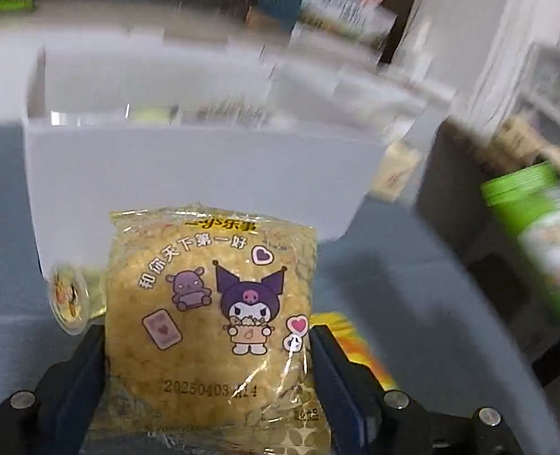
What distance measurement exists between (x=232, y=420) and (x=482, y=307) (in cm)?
38.3

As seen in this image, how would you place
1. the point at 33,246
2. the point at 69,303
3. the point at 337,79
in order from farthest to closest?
the point at 337,79 → the point at 33,246 → the point at 69,303

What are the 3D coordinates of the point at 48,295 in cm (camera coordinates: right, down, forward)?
(-15.1, 4.6, 18.9)

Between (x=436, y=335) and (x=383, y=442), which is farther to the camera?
(x=436, y=335)

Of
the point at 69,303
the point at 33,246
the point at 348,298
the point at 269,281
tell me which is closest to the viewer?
the point at 269,281

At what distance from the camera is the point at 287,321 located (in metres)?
0.115

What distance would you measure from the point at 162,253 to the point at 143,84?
0.290 meters

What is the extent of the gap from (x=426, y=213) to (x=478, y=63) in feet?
1.414

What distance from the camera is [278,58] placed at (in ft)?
1.497

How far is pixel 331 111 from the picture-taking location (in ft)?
1.132

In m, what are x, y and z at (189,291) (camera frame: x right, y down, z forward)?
(-0.030, 0.022, 0.113)

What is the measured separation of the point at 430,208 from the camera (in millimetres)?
903

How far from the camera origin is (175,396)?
3.67 inches

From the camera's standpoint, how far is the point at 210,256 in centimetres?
12.3

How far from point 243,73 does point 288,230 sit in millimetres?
314

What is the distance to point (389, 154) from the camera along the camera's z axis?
0.432 meters

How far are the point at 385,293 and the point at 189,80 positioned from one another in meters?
0.308

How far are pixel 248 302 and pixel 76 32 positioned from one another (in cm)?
39.0

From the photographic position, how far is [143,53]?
0.313 meters

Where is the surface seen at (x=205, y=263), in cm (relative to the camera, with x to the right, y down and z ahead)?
(-2.6, 1.3, 12.1)

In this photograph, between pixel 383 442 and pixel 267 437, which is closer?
pixel 383 442

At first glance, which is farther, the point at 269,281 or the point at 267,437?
the point at 269,281

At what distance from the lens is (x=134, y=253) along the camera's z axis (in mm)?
120
